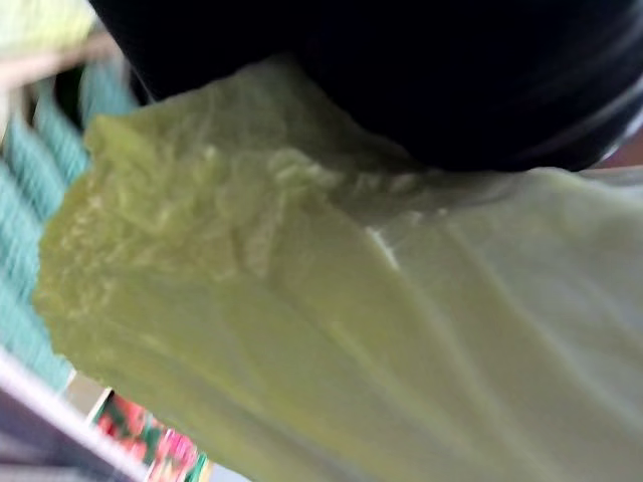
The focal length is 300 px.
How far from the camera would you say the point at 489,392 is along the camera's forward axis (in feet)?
0.286

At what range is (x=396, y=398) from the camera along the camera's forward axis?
0.089m

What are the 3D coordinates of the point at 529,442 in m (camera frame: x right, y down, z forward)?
(0.055, 0.053, 0.084)

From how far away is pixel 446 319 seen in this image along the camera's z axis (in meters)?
0.095

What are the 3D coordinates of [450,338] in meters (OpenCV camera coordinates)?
(0.036, 0.026, 0.090)

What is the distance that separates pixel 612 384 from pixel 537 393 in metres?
0.020

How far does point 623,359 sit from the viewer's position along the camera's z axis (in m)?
0.087

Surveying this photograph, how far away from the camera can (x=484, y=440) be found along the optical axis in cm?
8.5

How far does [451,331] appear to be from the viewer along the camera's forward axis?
91 millimetres

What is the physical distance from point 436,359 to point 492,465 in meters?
0.032

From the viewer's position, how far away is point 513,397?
0.285 ft

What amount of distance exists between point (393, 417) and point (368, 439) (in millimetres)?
11

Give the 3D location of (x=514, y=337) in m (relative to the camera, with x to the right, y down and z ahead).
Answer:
(0.056, 0.026, 0.093)

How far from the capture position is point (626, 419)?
0.080 meters

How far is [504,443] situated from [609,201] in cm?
8.1

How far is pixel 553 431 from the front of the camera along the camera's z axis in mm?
84

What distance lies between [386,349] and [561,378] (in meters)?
0.050
